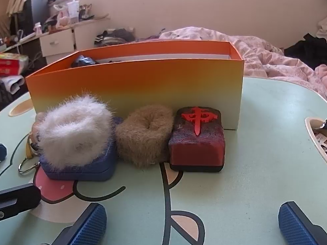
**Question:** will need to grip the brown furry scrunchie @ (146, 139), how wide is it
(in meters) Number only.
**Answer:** 0.040

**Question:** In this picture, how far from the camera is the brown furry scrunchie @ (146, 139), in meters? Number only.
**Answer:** 0.138

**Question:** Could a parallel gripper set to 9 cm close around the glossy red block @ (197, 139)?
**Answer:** Yes

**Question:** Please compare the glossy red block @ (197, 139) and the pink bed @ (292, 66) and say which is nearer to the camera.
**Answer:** glossy red block

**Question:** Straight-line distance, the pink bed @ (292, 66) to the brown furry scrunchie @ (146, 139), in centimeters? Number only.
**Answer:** 62.3

